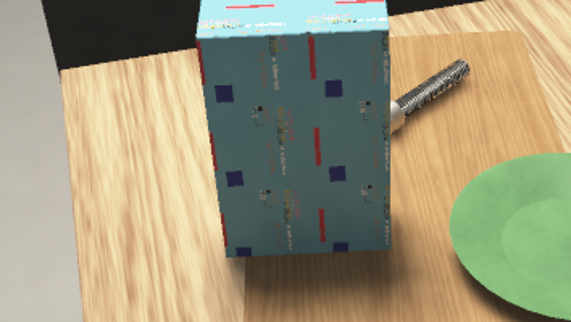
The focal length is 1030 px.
The camera is separated from the surface at <189, 152> by 993 mm.
Out of the bolt at <426, 92> and the box at <299, 121>, closest to the camera is the box.
In camera coordinates, the surface at <291, 179> has a depth of 818 mm.
The actual distance between the box at <299, 121> and the bolt at <426, 92> is close to 261 mm.
The segment joining the surface at <460, 240> and the surface at <291, 179> has a length of 150 mm.
